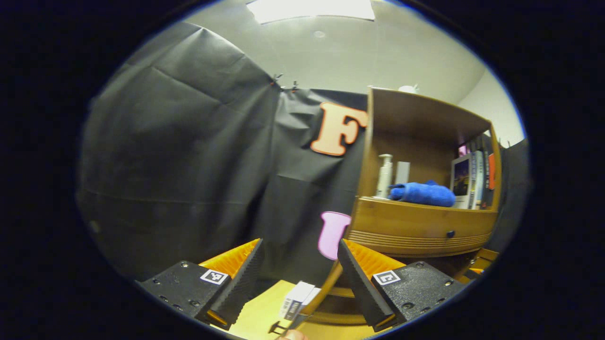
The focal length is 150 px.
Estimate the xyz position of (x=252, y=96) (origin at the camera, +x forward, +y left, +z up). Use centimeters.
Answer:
(54.7, 20.9, 36.5)

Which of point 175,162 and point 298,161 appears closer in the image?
point 175,162

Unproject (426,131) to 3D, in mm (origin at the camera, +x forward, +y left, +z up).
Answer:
(476, -547, 205)

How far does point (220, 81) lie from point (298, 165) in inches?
20.23

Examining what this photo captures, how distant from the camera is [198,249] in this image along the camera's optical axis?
34.7 cm

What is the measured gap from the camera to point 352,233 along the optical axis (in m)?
0.289

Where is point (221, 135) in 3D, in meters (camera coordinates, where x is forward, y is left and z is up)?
(0.432, 0.262, 0.137)

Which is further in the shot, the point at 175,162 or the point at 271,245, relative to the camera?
the point at 271,245

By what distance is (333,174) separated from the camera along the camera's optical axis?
2.177 ft

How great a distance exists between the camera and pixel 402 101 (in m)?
0.392

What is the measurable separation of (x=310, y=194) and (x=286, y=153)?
23.7 centimetres

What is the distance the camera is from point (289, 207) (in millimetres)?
639

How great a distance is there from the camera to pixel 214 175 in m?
0.416

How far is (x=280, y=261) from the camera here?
2.169 feet

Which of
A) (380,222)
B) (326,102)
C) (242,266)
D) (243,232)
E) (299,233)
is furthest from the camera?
(326,102)

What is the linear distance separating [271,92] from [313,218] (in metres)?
0.741

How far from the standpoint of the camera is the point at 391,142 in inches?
23.73

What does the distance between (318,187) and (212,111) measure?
543 millimetres

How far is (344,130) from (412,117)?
0.343 meters

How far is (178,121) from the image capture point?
0.929ft

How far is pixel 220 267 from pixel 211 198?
39.4 cm

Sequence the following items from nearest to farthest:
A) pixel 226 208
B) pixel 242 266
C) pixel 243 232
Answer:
pixel 242 266 → pixel 226 208 → pixel 243 232

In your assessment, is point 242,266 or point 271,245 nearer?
point 242,266
